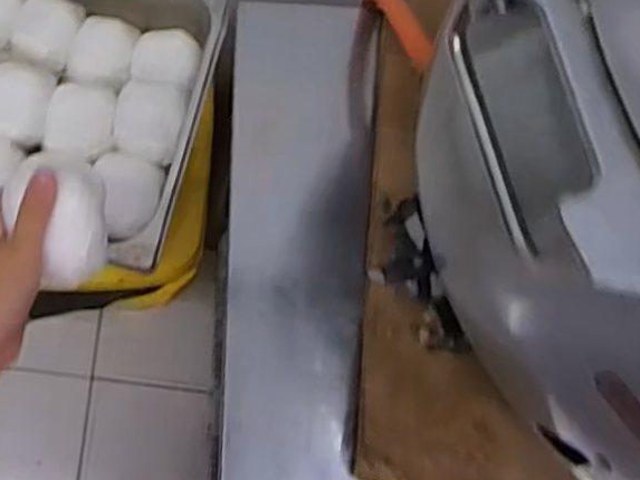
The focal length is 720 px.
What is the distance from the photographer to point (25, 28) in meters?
0.75

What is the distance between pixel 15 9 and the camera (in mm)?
741

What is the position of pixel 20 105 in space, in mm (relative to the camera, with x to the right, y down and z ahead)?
(-300, -132, 672)

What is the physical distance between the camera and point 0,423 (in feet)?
4.29

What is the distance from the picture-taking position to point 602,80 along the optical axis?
0.25 m

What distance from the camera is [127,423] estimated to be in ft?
4.47

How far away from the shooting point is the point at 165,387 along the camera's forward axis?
4.523ft

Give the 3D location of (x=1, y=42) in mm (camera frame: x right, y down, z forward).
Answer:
(-357, -219, 740)

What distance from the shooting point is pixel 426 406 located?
583 millimetres

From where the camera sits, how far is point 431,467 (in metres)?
0.55

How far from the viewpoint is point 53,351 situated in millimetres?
1351
